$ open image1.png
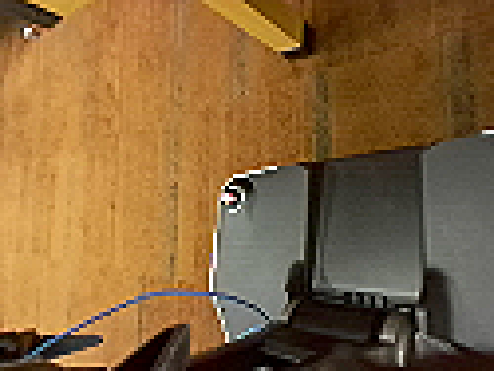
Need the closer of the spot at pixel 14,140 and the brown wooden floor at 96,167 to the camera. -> the brown wooden floor at 96,167
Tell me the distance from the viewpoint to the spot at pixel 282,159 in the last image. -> 101 cm
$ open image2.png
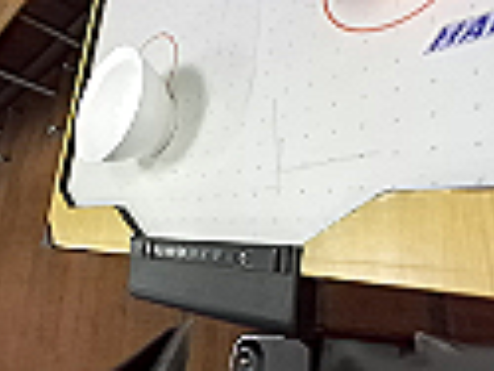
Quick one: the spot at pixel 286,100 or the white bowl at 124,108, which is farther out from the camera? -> the white bowl at 124,108
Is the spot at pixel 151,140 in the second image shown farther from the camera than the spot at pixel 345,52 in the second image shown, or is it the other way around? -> the spot at pixel 151,140 in the second image shown
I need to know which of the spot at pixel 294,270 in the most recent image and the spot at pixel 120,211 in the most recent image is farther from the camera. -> the spot at pixel 120,211 in the most recent image
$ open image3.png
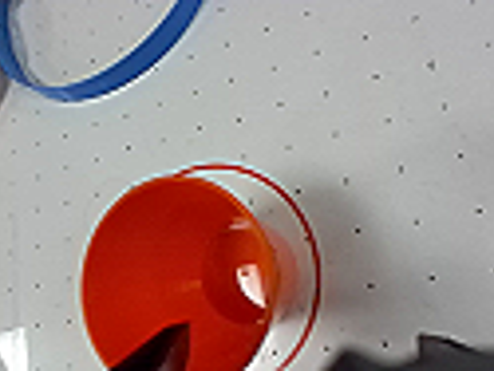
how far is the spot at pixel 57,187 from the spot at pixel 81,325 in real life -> 9 cm
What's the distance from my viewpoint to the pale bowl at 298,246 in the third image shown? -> 18 cm
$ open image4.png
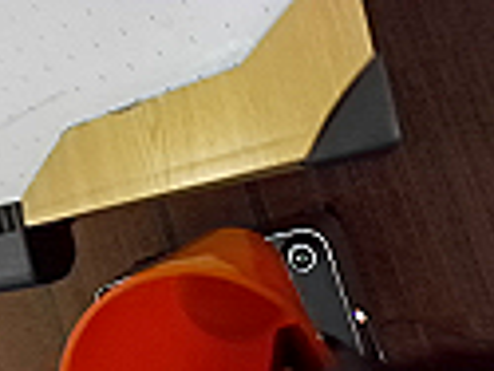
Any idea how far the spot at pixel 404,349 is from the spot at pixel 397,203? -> 40 cm
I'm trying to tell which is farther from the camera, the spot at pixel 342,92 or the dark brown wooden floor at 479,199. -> the dark brown wooden floor at 479,199
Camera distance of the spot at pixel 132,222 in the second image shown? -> 46 cm
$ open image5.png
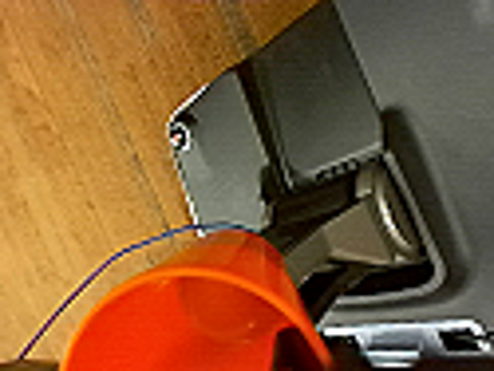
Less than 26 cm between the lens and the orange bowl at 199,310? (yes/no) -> yes
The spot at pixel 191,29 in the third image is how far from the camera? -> 23 cm
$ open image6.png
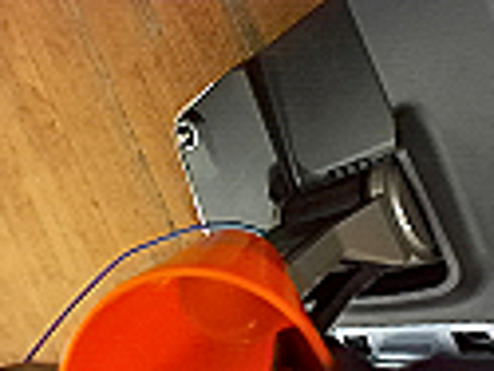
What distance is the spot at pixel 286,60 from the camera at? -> 59 cm
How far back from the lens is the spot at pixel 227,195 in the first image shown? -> 75 cm
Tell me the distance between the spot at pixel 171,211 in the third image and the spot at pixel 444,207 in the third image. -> 12 cm
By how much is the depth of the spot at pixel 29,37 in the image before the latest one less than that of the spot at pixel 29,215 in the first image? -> 80 cm
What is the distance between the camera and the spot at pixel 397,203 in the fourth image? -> 89 cm
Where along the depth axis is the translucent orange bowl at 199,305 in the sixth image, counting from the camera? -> 18 cm
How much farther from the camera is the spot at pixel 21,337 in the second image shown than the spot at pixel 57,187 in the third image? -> 201 cm
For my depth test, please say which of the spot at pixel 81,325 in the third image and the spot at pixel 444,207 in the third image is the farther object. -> the spot at pixel 81,325 in the third image
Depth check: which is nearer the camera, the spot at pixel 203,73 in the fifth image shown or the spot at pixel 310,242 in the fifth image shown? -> the spot at pixel 310,242 in the fifth image shown
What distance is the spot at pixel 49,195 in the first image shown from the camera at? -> 206 cm
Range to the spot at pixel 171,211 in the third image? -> 16 cm
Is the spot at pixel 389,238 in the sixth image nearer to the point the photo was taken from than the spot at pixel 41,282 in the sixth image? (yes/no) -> yes
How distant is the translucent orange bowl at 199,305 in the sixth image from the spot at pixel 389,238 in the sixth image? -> 27 cm
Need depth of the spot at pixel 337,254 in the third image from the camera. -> 18 cm
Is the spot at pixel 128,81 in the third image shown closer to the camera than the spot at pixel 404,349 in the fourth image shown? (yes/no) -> yes
